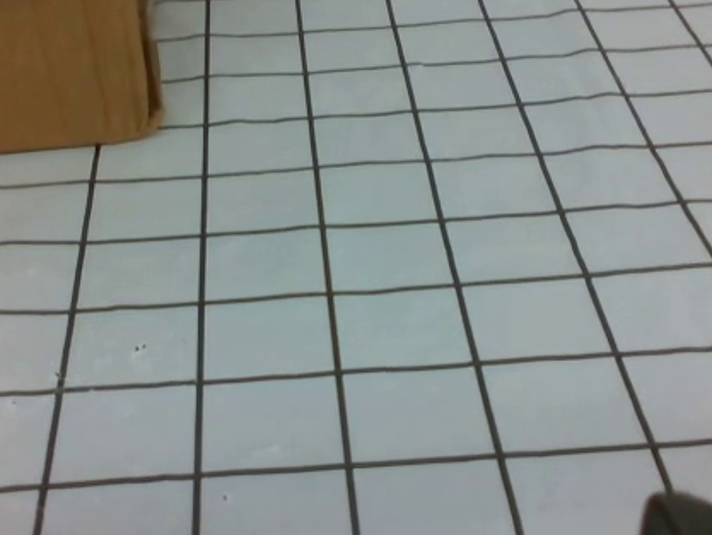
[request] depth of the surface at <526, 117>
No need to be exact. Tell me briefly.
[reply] Somewhere near 49 centimeters.
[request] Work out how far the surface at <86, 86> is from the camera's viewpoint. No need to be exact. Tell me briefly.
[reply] 44 centimeters or so.
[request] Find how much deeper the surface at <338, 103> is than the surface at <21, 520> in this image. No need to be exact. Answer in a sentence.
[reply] That's about 18 centimeters.
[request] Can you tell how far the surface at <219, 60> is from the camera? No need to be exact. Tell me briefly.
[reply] Approximately 53 centimeters.
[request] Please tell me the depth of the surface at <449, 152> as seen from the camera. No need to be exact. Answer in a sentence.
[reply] That's 47 centimeters.
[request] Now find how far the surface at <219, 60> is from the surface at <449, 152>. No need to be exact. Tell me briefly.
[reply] ~14 centimeters
